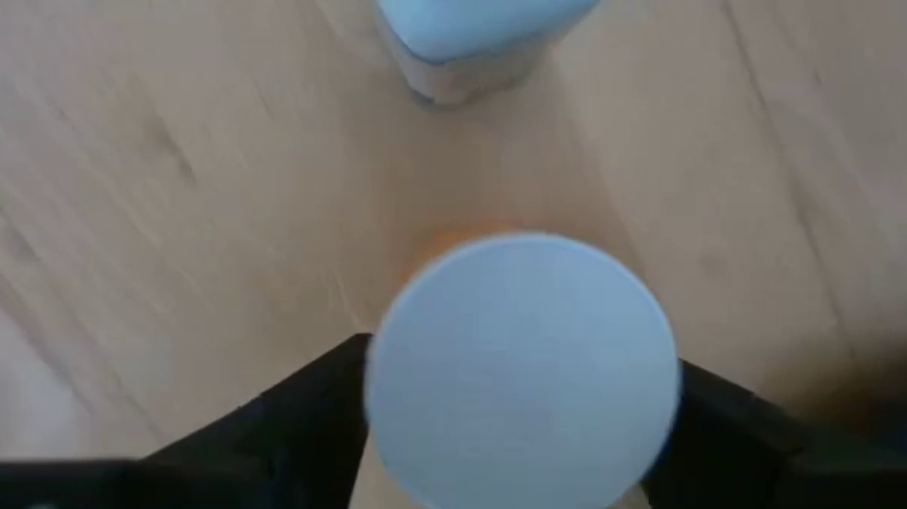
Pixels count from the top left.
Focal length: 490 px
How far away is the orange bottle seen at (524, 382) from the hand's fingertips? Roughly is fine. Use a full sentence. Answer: The orange bottle seen at (524, 382) is located 4cm from the end effector's fingertips.
